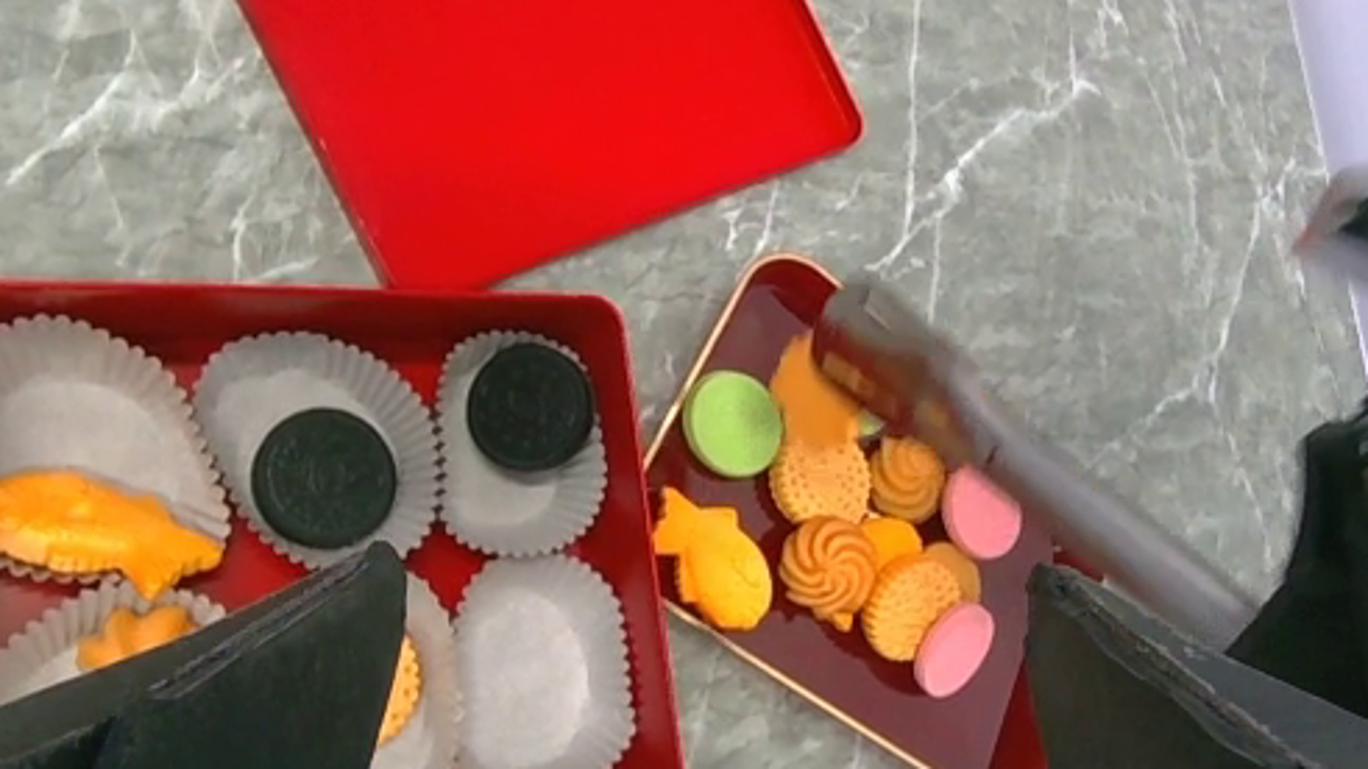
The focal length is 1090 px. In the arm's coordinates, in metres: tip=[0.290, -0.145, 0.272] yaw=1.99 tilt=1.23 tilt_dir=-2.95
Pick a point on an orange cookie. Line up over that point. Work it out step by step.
Orange cookie: pixel (915, 592)
Spot straight below the gripper: (320, 681)
Error right in the image: about 0.228 m
Error up in the image: about 0.046 m
Image right, in the arm's axes = (cos(yaw), sin(yaw)) = (cos(1.99), sin(1.99)) = (-0.407, 0.913)
Image up, in the arm's axes = (-sin(yaw), cos(yaw)) = (-0.913, -0.407)
Move = error right * image right + error up * image up = 0.228 * (-0.407, 0.913) + 0.046 * (-0.913, -0.407) = (-0.135, 0.189) m
New position = tip + move = (0.290, -0.145) + (-0.135, 0.189) = (0.155, 0.044) m
Length of the move = sqrt((-0.135)^2 + 0.189^2) = 0.232 m
Lined up before moving (within 0.02 m)? 0.232 >= 0.02, so no
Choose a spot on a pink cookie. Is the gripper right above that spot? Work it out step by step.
Pink cookie: pixel (984, 522)
Spot straight below the gripper: (320, 681)
Error right in the image: about 0.273 m
Error up in the image: about 0.083 m
Image right, in the arm's axes = (cos(yaw), sin(yaw)) = (cos(1.99), sin(1.99)) = (-0.407, 0.913)
Image up, in the arm's axes = (-sin(yaw), cos(yaw)) = (-0.913, -0.407)
Move = error right * image right + error up * image up = 0.273 * (-0.407, 0.913) + 0.083 * (-0.913, -0.407) = (-0.187, 0.215) m
New position = tip + move = (0.290, -0.145) + (-0.187, 0.215) = (0.103, 0.070) m
Length of the move = sqrt((-0.187)^2 + 0.215^2) = 0.285 m
Lined up (within 0.02 m)? 0.285 >= 0.02, so no
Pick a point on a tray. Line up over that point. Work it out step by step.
Tray: pixel (525, 6)
Spot straight below the gripper: (320, 681)
Error right in the image: about 0.046 m
Error up in the image: about 0.275 m
Image right, in the arm's axes = (cos(yaw), sin(yaw)) = (cos(1.99), sin(1.99)) = (-0.407, 0.913)
Image up, in the arm's axes = (-sin(yaw), cos(yaw)) = (-0.913, -0.407)
Move = error right * image right + error up * image up = 0.046 * (-0.407, 0.913) + 0.275 * (-0.913, -0.407) = (-0.270, -0.070) m
New position = tip + move = (0.290, -0.145) + (-0.270, -0.070) = (0.020, -0.215) m
Length of the move = sqrt((-0.270)^2 + (-0.070)^2) = 0.279 m
Lined up before moving (within 0.02 m)? 0.279 >= 0.02, so no
